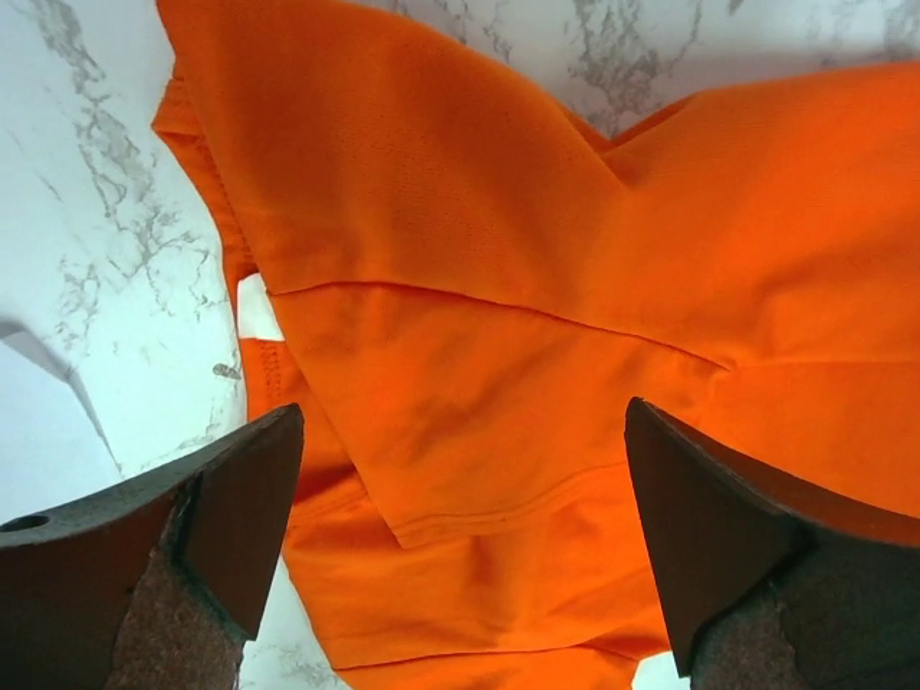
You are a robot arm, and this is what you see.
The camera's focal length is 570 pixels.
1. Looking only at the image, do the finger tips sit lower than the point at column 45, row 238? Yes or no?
yes
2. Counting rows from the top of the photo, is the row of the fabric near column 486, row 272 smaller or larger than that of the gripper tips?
smaller
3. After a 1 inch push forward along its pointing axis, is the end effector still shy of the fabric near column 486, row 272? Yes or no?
yes
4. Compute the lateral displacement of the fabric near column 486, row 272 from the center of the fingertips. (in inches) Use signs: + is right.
+0.3
